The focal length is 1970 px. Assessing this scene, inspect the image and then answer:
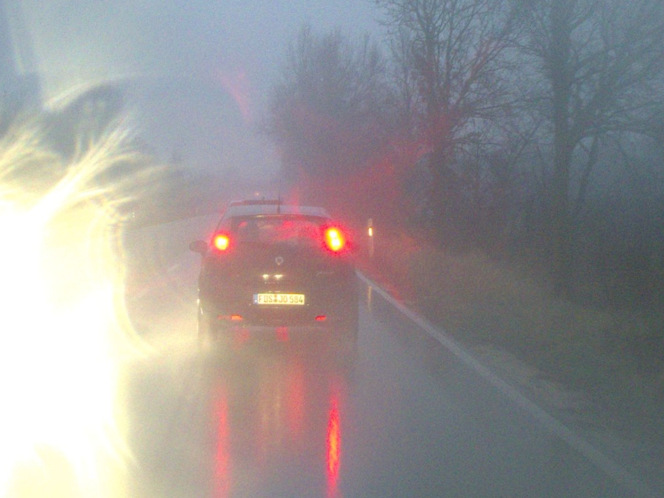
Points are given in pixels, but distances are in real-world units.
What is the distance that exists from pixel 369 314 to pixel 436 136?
4044 cm

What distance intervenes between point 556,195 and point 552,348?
14570mm

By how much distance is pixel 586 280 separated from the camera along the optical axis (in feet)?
114

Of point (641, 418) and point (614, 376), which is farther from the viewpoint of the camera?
point (614, 376)

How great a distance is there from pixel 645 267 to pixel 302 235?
574 inches

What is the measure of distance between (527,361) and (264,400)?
257 cm

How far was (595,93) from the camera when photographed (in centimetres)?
3456

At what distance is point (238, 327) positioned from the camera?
19.3 meters

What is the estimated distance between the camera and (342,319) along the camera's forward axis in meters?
19.3

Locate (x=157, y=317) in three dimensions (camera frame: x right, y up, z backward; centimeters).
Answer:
(-172, -67, -1934)

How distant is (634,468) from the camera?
11.2 m

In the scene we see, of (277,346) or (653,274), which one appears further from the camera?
(653,274)

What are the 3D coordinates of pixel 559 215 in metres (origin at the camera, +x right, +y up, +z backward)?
(4.04, 0.59, -35.03)

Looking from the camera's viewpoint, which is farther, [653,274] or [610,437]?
[653,274]

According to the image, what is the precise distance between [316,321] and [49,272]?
9366mm

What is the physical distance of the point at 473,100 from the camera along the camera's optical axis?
5912 centimetres

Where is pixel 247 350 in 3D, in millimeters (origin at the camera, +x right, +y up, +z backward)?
(-825, -983, -19176)

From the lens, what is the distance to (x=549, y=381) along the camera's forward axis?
17.0m

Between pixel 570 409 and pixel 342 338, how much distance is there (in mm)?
4835

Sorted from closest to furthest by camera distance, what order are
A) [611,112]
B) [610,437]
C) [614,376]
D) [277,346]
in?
[610,437] < [614,376] < [277,346] < [611,112]

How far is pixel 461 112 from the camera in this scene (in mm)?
59637

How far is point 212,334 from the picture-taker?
19175mm

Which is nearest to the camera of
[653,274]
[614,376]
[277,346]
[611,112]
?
[614,376]
